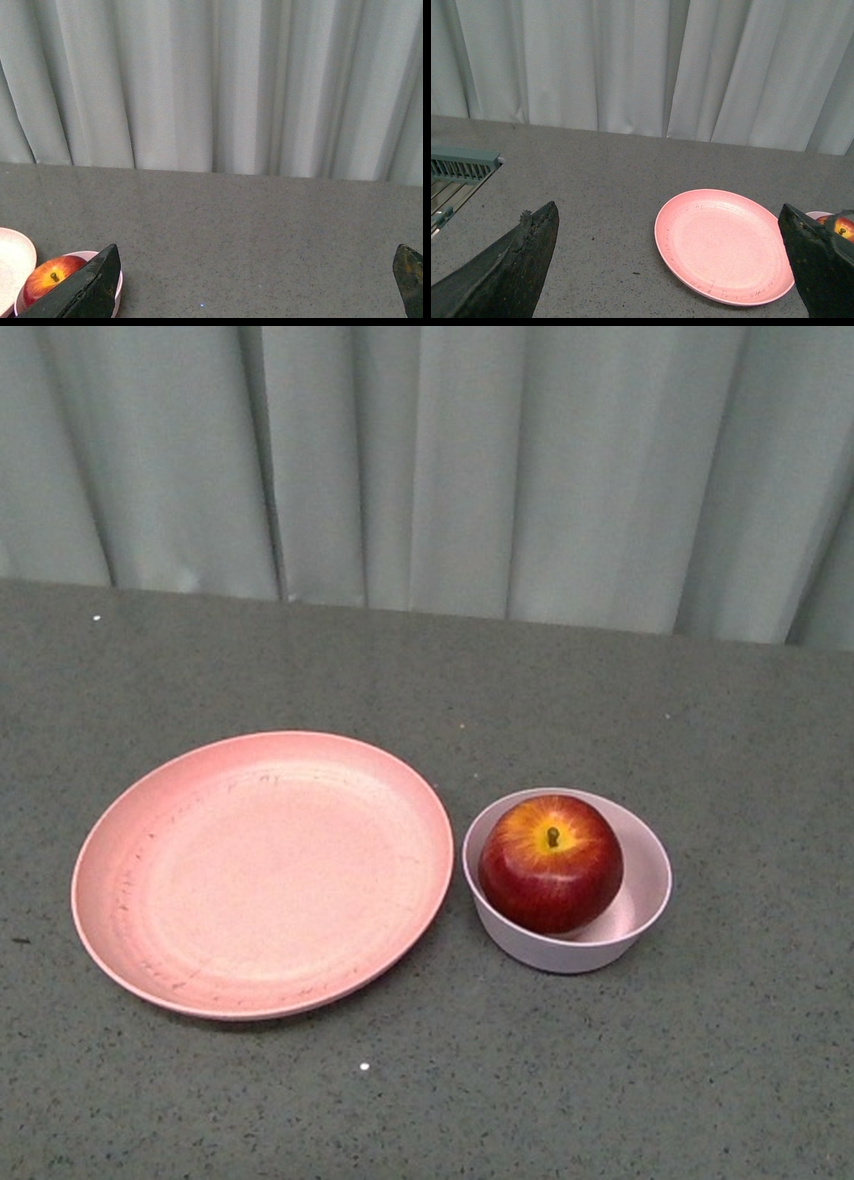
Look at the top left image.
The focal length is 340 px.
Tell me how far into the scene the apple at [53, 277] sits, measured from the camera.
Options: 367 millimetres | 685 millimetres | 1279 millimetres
367 millimetres
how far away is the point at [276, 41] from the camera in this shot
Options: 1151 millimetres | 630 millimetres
630 millimetres
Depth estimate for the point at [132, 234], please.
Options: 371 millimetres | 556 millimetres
556 millimetres
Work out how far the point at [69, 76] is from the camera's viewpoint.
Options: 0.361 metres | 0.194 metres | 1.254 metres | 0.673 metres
0.673 metres
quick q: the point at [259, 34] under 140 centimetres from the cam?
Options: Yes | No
Yes
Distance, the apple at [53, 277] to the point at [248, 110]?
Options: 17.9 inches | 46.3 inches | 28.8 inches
17.9 inches
